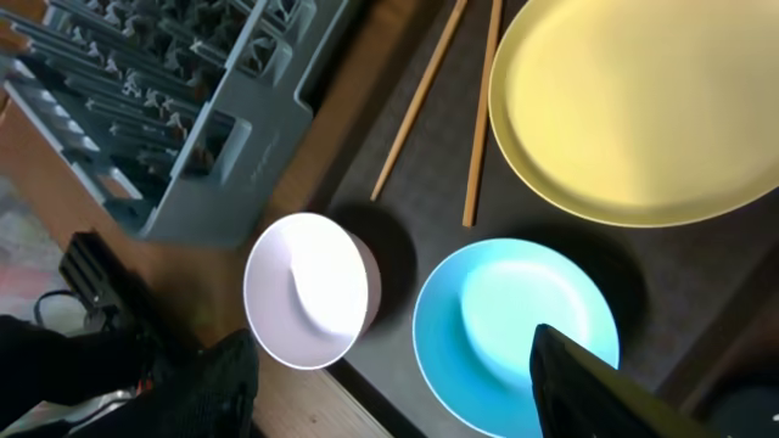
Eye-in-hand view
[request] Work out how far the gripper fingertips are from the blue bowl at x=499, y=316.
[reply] 205 millimeters
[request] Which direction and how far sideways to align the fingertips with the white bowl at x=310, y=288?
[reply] 69 millimeters to the left
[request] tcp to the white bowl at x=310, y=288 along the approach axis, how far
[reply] 225 millimeters
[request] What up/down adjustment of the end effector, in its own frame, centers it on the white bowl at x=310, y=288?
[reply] 136 millimeters down
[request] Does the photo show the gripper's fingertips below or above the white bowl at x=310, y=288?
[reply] below
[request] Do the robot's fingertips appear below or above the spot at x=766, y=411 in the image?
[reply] above
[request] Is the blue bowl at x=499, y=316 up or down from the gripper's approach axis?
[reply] down
